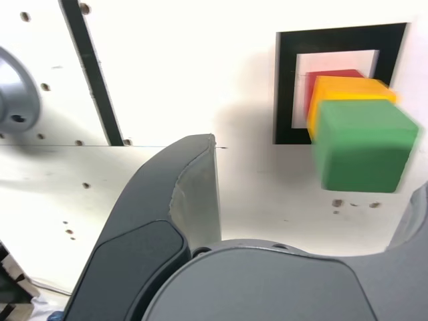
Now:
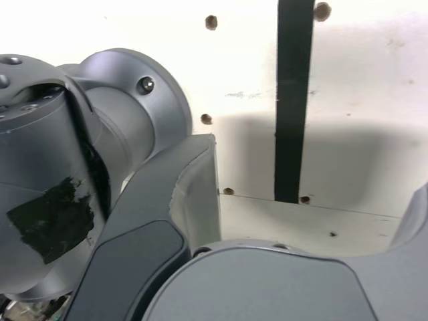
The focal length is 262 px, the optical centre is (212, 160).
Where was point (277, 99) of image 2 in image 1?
[84, 68]
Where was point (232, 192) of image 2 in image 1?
[81, 144]
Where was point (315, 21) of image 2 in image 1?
[83, 14]
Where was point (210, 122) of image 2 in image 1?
[48, 89]
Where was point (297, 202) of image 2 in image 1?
[123, 144]
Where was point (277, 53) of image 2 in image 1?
[72, 36]
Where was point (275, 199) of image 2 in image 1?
[111, 144]
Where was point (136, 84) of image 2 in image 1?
out of view
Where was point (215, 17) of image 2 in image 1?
[26, 13]
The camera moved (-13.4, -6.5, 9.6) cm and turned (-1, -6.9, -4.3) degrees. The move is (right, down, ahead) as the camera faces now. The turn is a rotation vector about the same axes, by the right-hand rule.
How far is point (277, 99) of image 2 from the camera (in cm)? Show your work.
Match in image 1: (84, 68)
Lens distortion: small
Corrected for the turn = (84, 68) rotated by (1, 6.9, 4.3) degrees = (127, 60)
Shift in x = 127 - 277 = -150 px
Pixels from centre = 127 - 212 = -85 px
Depth = (focal length * move right - pixels from centre * move ahead) / shift = (262 * (-13.4) - (-85) * 9.6) / (-150) = (-3510.8 - (-816)) / (-150) = -2694.8 / (-150) = 18.0 cm
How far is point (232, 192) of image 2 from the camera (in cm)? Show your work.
Match in image 1: (81, 144)
Lens distortion: small
Corrected for the turn = (81, 144) rotated by (1, 6.9, 4.3) degrees = (120, 132)
Shift in x = 120 - 232 = -112 px
Pixels from centre = 120 - 212 = -92 px
Depth = (focal length * move right - pixels from centre * move ahead) / shift = (262 * (-13.4) - (-92) * 9.6) / (-112) = (-3510.8 - (-883.2)) / (-112) = -2627.6 / (-112) = 23.5 cm
